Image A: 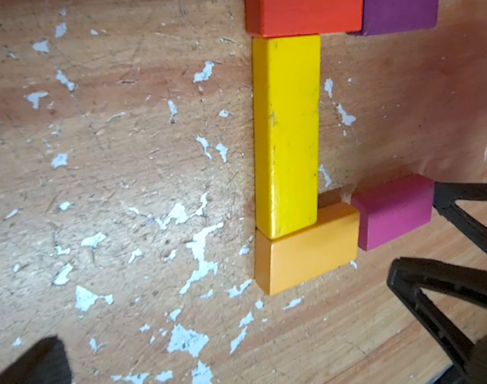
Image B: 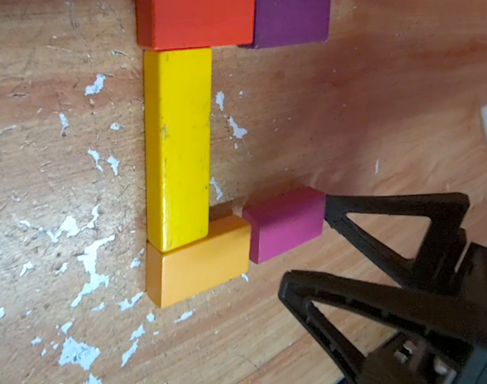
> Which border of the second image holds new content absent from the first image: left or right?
right
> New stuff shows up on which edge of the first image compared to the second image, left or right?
left
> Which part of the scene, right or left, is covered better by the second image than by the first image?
right
